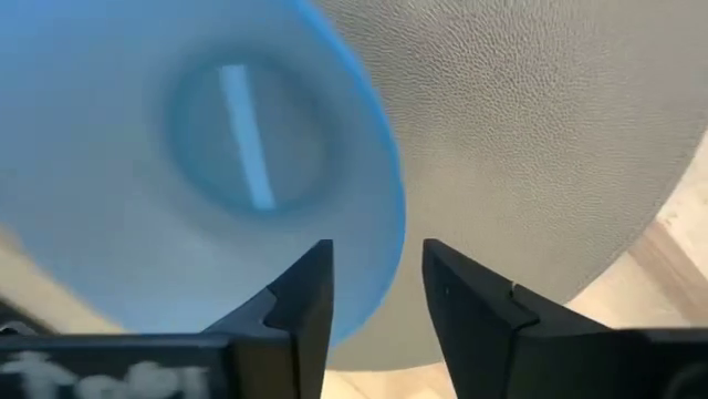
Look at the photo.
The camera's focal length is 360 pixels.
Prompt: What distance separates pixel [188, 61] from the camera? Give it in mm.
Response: 170 millimetres, roughly.

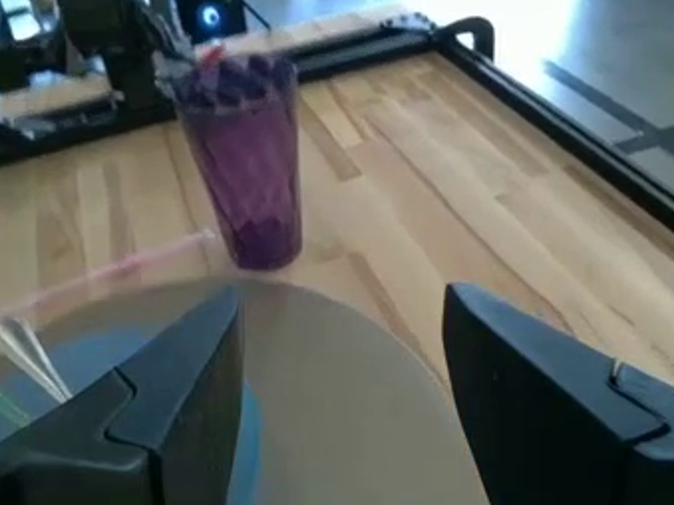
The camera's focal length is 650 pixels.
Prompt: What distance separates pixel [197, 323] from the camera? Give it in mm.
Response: 88 millimetres, roughly.

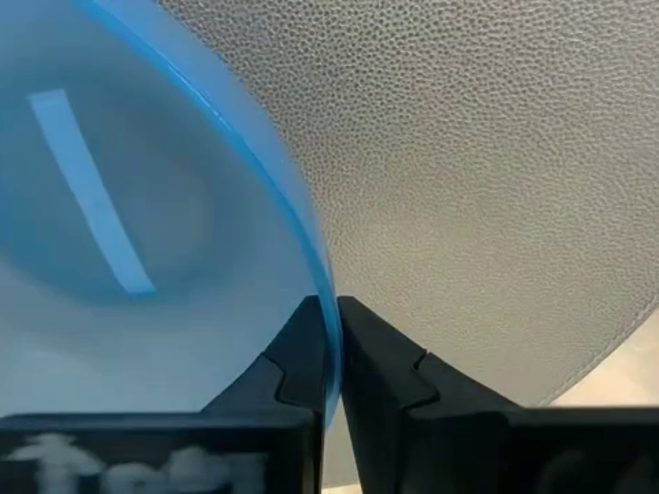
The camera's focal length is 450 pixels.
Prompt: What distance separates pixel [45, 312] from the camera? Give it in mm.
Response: 166 millimetres, roughly.

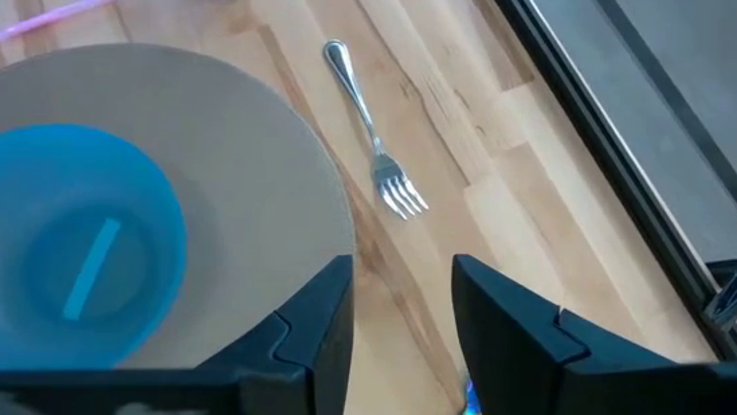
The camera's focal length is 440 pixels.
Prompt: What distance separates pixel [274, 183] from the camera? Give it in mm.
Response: 368 millimetres, roughly.

